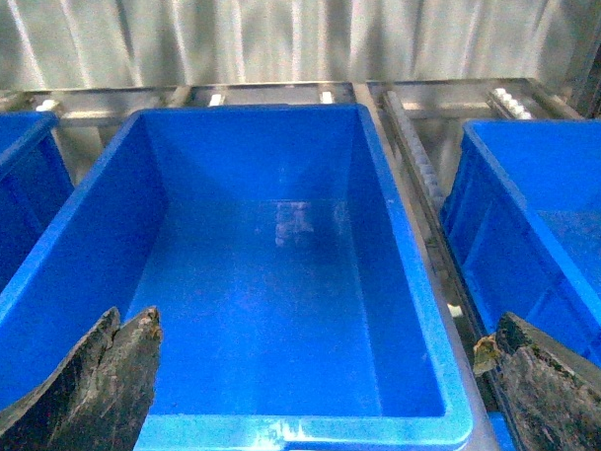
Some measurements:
How far back from the lens is the surface at (260,430) in metres? Leave out the unit.

0.22

Depth ordering question: the surface at (520,323) in front of the surface at (95,206) relative to the camera? (yes/no)

yes

Which has the larger depth value, the surface at (93,221) or the surface at (557,297)?

surface at (93,221)

Please determine how far apart the surface at (98,207) and the surface at (260,430) are. Measure in metres. Leave out the unit.

0.35

In this picture, how far from the camera is the surface at (98,207) in metres? Leave out the unit.

0.46

please estimate depth for the surface at (483,308)
Measure in metres. Leave out the unit.

0.50

